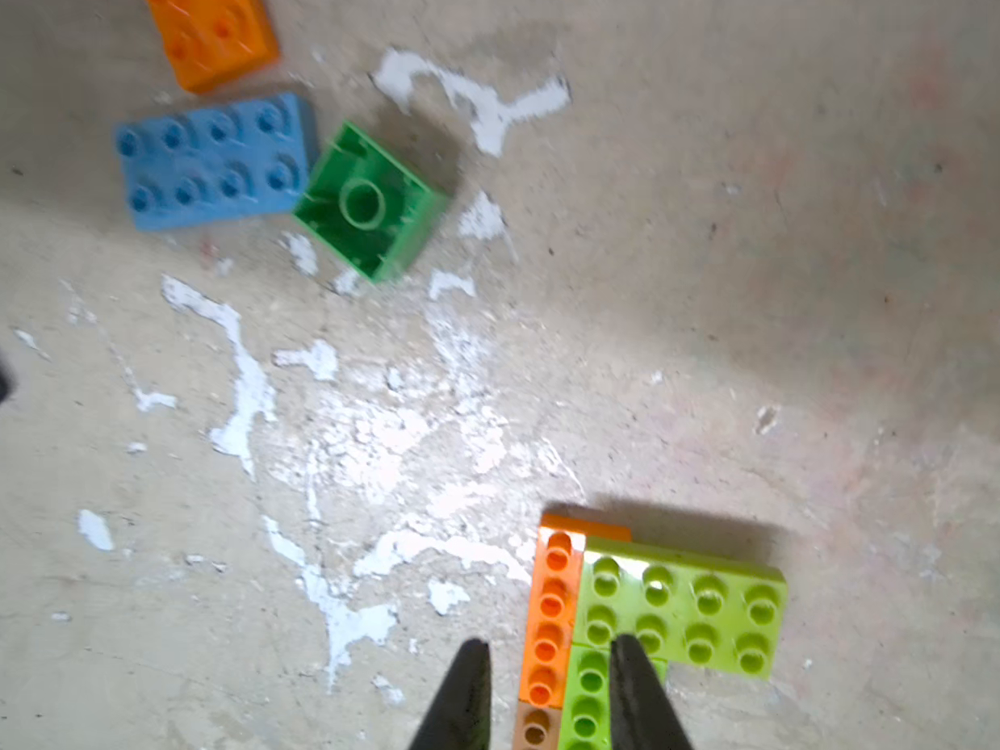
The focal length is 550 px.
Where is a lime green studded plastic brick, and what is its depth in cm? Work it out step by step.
Location: (702, 608)
Endpoints: (580, 588), (780, 625)
Apparent span = √((780 - 580)² + (625 - 588)²) = 203 px
Physical span ≈ 6.2 cm
Depth = focal length · physical span / apparent span = 550 · 6.2 / 203 = 16.8 cm
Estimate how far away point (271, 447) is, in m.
0.200
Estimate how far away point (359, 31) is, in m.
0.173
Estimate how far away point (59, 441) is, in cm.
20.9
